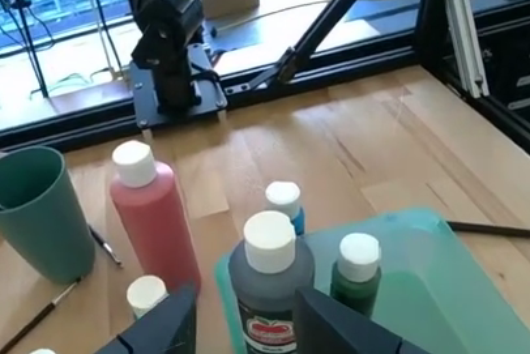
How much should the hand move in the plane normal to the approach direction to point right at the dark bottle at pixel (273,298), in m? It's 0.027 meters right and 0.059 meters down in the gripper's frame.
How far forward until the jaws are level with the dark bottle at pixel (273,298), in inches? Something like 4.3 inches.
